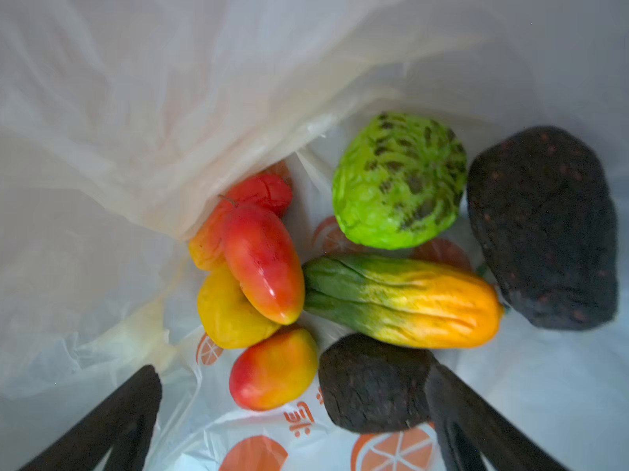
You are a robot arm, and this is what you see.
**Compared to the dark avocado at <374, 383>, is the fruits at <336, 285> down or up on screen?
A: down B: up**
B

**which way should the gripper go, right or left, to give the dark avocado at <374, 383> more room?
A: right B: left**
B

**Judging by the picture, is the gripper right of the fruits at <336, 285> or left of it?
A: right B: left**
B

